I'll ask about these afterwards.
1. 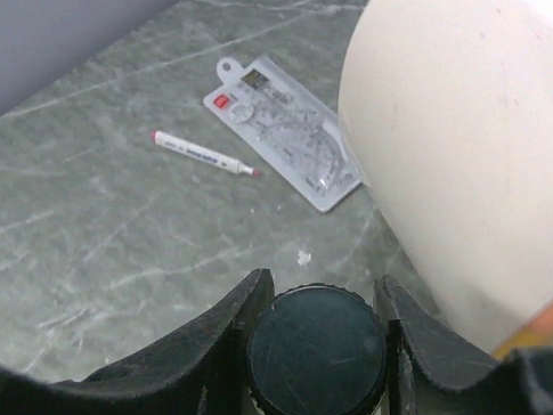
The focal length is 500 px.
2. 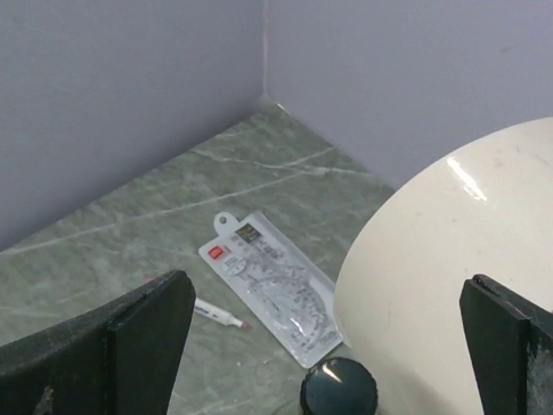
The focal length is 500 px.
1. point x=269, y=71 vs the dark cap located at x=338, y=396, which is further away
point x=269, y=71
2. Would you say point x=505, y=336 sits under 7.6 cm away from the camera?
no
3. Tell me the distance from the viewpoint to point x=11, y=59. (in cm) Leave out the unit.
47.1
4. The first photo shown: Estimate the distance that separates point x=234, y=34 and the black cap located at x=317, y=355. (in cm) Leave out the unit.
49.0
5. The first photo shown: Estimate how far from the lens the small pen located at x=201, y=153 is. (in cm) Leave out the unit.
46.3
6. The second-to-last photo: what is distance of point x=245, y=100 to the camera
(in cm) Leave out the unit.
48.7
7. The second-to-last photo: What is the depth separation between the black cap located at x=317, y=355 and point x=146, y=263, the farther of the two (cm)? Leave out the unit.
32.0
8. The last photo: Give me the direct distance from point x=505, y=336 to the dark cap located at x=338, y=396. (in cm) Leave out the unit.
8.5
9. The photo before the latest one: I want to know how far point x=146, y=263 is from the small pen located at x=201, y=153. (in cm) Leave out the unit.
11.1
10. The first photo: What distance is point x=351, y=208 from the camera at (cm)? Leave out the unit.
41.9
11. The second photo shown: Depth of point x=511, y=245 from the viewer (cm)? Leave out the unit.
22.9
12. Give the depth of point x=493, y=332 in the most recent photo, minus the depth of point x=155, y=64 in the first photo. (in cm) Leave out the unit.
-42.0
